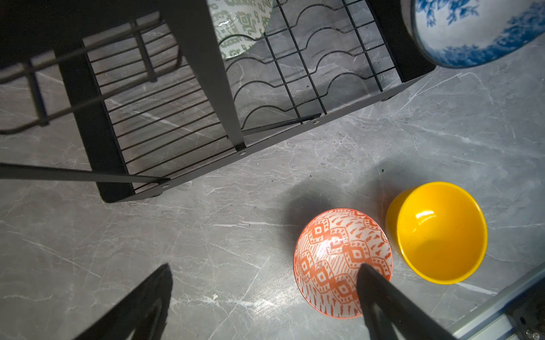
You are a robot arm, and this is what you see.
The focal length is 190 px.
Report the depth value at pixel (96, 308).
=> About 25.7 cm
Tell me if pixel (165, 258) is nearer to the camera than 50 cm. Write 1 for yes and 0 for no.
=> 1
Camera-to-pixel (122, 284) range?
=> About 26.0 cm
